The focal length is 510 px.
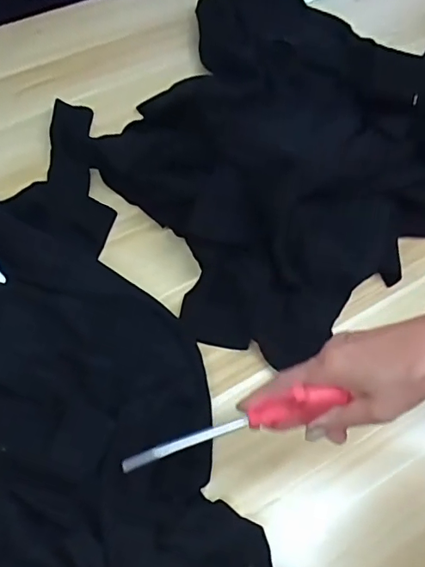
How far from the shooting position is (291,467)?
531 millimetres

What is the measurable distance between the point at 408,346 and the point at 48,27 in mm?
818

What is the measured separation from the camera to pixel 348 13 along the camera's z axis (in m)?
0.94

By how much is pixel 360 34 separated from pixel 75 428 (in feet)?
2.61

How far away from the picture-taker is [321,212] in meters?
0.63

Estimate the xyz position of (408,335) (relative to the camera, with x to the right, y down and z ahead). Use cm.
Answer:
(13.8, 3.8, 36.4)

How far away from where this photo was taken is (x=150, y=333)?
57.8 centimetres

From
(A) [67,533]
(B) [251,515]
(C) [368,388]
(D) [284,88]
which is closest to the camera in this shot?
(C) [368,388]

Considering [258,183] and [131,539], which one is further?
[258,183]

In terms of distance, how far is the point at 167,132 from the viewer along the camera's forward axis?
69.6 centimetres

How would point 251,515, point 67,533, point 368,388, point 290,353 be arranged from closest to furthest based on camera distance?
point 368,388 → point 67,533 → point 251,515 → point 290,353

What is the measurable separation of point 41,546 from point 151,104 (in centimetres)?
60.3

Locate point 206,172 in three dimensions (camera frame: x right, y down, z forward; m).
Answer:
(-0.008, -0.132, 0.647)

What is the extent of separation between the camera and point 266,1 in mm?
876

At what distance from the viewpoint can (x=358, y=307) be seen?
0.65 metres

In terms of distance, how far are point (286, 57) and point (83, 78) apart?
0.31m

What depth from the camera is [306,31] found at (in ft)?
2.87

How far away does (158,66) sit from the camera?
2.744 feet

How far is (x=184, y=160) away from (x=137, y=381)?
282mm

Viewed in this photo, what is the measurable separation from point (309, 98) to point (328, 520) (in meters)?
0.54

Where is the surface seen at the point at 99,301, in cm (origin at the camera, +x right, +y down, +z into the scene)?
(-12.7, 2.2, 57.2)

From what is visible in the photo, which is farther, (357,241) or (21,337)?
(357,241)

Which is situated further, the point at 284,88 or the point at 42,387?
the point at 284,88
